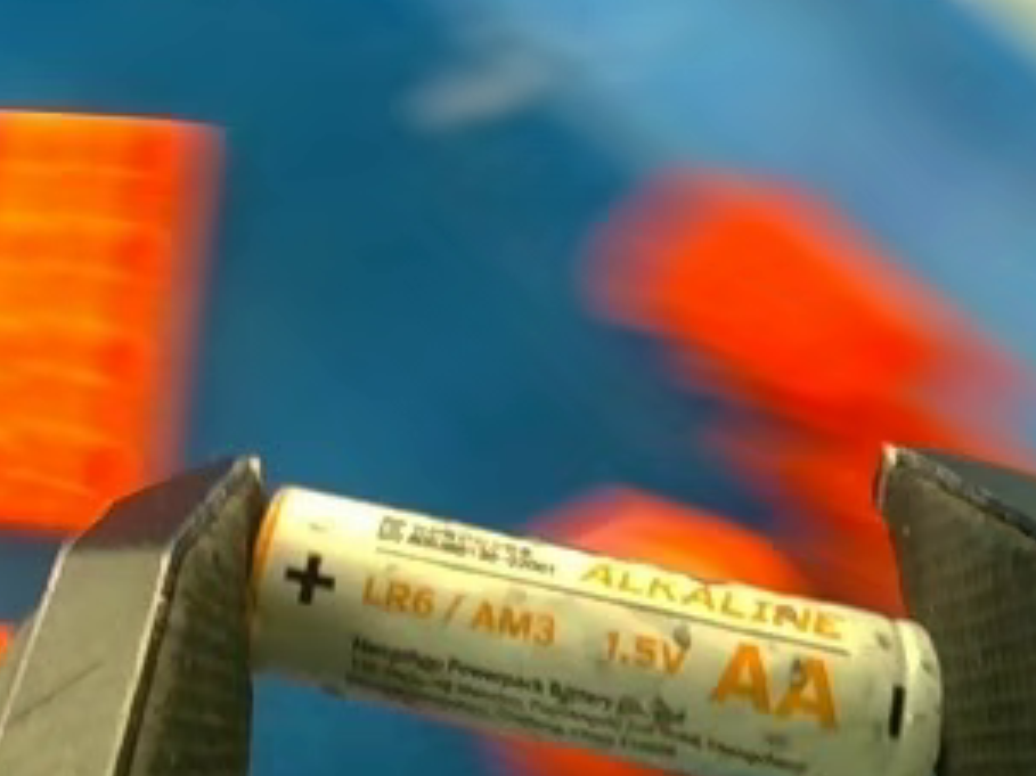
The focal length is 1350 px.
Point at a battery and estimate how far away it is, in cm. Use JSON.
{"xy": [743, 685], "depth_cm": 8.9}
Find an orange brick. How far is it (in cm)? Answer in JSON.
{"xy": [52, 285], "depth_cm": 19.9}
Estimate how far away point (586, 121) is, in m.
0.209
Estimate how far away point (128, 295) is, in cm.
19.9
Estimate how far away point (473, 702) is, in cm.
9.3
